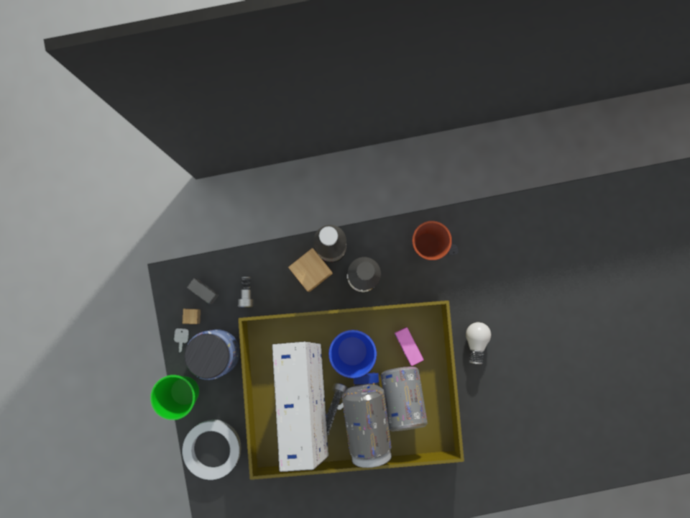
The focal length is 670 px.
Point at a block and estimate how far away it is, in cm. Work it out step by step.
Pixel: (203, 291)
Edge pixels: (190, 282), (214, 299)
Span in pixels = sqrt((214 - 190)**2 + (299 - 282)**2) = 29 px
True span ~ 5.8 cm
Distance = focal length * true span / span in pixels = 670 * 5.8 / 29 = 134.0 cm
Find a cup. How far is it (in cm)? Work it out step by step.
Pixel: (352, 354)
Edge pixels: (352, 330), (352, 377)
Span in pixels = 377 - 330 = 47 px
True span ~ 9.0 cm
Distance = focal length * true span / span in pixels = 670 * 9.0 / 47 = 128.3 cm
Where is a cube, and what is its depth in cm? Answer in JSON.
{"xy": [191, 316], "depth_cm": 131.7}
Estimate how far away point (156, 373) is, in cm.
207.1
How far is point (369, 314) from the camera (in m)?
1.341
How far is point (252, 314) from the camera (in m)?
1.345
